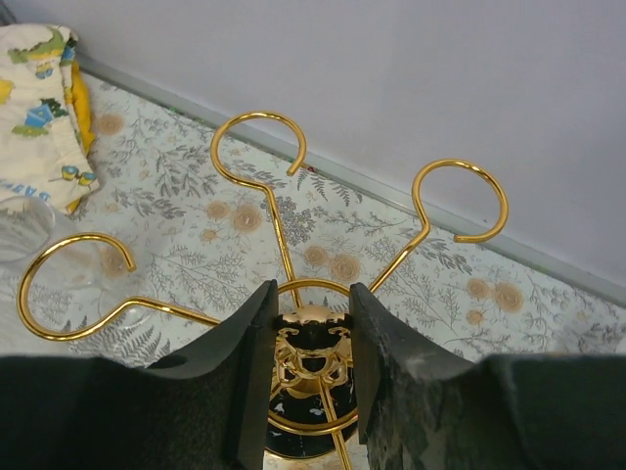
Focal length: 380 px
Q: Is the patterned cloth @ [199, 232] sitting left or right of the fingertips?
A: Left
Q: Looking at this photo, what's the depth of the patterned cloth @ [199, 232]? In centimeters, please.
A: 50.4cm
